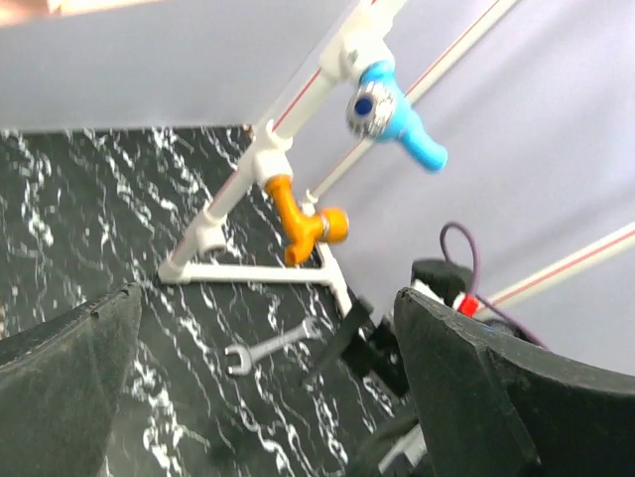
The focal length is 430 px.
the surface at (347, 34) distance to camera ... 14.6 inches
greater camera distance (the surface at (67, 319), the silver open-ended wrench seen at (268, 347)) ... the silver open-ended wrench seen at (268, 347)
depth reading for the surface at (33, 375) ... 3.0 inches
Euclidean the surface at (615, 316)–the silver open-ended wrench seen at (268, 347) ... 21.0 inches
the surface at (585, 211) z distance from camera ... 26.9 inches
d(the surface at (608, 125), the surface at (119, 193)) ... 29.1 inches
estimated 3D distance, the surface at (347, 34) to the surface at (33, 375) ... 14.3 inches
